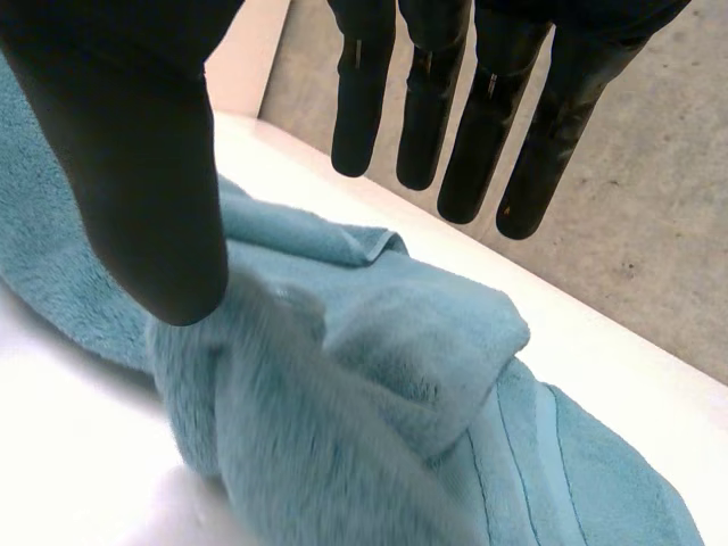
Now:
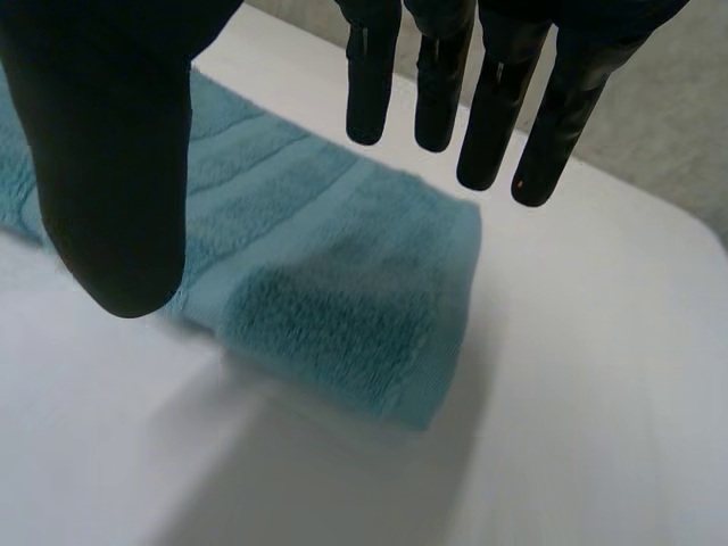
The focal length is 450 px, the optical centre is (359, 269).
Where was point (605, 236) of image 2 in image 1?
out of view
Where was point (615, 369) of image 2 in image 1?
out of view
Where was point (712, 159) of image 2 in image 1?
out of view
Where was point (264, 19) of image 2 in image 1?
[474, 243]
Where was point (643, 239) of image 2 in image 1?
out of view
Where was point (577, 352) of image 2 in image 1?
out of view
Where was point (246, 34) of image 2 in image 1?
[467, 261]
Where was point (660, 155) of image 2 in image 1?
out of view
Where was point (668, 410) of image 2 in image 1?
out of view
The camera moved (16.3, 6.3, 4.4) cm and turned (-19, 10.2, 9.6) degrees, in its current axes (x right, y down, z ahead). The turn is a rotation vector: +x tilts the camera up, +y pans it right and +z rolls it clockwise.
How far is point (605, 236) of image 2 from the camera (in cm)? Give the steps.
In image 1: out of view, so can't triangulate
Depth ≈ 45.0 cm
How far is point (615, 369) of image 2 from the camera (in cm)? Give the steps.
In image 1: out of view, so can't triangulate
Depth ≈ 31.7 cm
